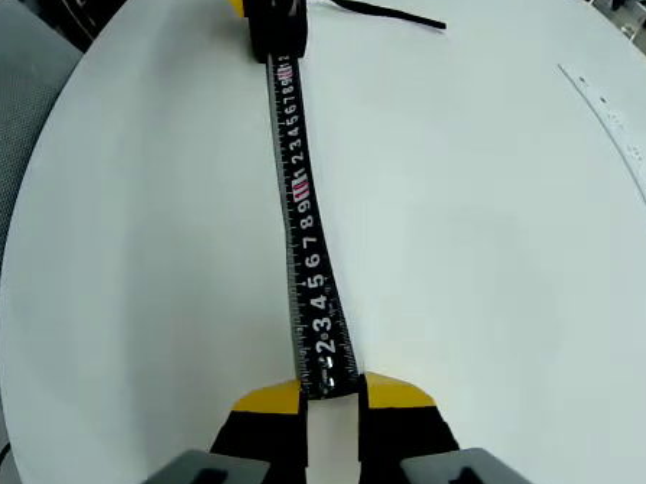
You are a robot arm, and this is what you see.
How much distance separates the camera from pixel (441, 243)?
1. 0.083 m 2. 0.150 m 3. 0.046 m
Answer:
2
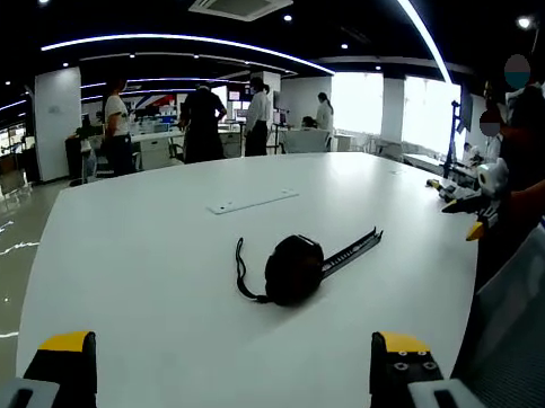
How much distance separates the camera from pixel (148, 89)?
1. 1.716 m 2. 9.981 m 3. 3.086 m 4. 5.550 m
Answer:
4
